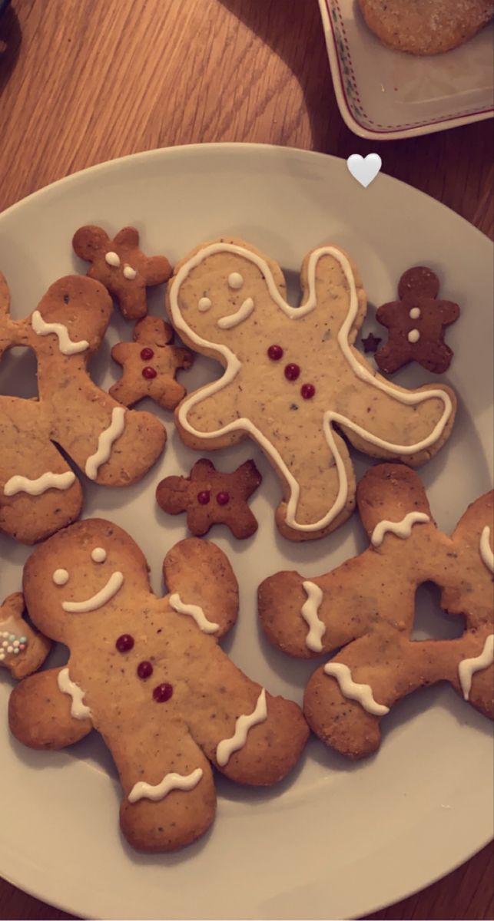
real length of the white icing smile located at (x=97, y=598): 2.2 centimeters
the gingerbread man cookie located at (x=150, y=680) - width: 8.5 centimeters
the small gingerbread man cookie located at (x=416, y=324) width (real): 2.8 centimeters
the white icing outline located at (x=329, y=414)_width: 7.1 centimeters
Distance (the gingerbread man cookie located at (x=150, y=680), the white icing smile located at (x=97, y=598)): 3.4 centimeters
